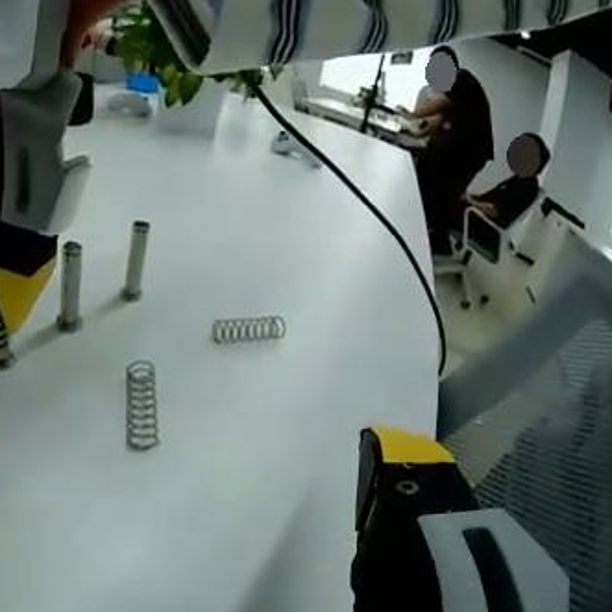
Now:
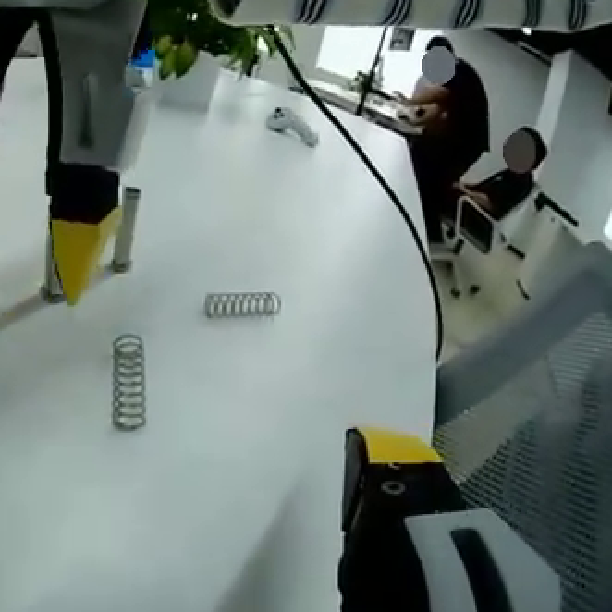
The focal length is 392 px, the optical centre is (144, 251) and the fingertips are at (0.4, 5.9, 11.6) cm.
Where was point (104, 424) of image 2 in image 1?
[118, 445]
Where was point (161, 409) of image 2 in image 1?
[173, 430]
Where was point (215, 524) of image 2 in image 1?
[228, 534]
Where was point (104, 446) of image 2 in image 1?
[118, 466]
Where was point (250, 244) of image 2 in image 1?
[257, 269]
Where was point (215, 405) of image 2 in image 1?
[224, 425]
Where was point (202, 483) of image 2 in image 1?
[214, 497]
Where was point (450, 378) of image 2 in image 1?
[453, 390]
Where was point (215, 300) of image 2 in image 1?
[222, 325]
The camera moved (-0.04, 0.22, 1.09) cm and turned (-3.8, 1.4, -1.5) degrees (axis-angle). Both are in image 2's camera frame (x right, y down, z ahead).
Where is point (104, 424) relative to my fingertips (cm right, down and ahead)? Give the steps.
Same point in image 1: (118, 445)
Lens distortion: too large to triangulate
Depth: about 16.9 cm
Right of the camera: about -1.9 cm
Down from the camera: about 8.0 cm
From the fingertips = (right, down, depth) - fingertips = (-1.9, 8.0, 16.9) - (0.4, 5.9, 11.6) = (-2.3, 2.1, 5.3) cm
Between the fingers? no
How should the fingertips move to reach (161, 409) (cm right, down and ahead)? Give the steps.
Same point in image 1: (173, 430)
Lens distortion: too large to triangulate
Depth: about 18.1 cm
Right of the camera: about 0.8 cm
Down from the camera: about 7.8 cm
From the fingertips = (right, down, depth) - fingertips = (0.8, 7.8, 18.1) - (0.4, 5.9, 11.6) = (0.4, 1.9, 6.5) cm
Between the fingers? no
